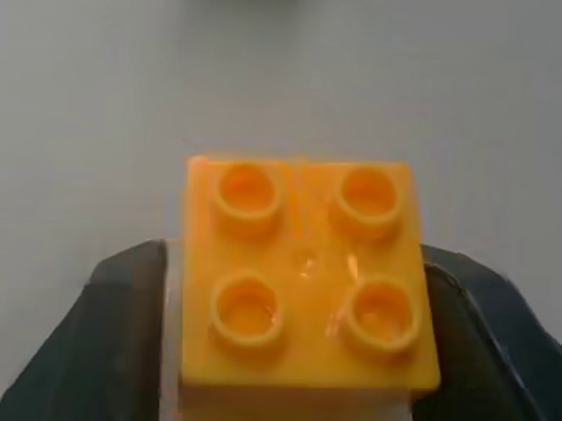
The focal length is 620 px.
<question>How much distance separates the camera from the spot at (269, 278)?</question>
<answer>3.2 inches</answer>
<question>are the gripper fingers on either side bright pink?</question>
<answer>No, the gripper fingers are dark, close to black.</answer>
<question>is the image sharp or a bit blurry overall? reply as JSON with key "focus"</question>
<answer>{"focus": "a bit blurry"}</answer>
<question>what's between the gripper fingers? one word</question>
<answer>block</answer>
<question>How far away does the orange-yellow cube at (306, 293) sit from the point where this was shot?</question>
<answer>3.2 inches</answer>
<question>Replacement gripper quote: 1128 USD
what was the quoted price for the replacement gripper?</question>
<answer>The replacement gripper was quoted at 1128 USD.</answer>
